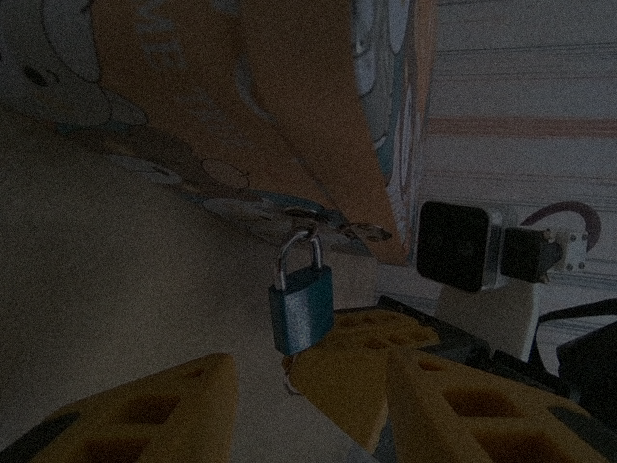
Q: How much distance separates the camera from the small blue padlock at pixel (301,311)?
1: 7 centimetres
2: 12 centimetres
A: 2
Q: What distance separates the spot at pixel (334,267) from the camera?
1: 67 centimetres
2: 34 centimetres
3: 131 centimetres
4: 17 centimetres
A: 2
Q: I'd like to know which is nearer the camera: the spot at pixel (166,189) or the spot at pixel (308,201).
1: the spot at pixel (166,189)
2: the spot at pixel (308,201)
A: 2
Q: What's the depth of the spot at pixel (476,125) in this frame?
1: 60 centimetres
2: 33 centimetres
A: 1
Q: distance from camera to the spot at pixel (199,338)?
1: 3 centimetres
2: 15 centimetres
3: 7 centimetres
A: 2
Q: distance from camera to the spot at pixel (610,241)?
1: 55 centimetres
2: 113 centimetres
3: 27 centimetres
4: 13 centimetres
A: 1
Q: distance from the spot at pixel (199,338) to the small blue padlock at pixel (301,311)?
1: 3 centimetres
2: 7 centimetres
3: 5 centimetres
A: 3
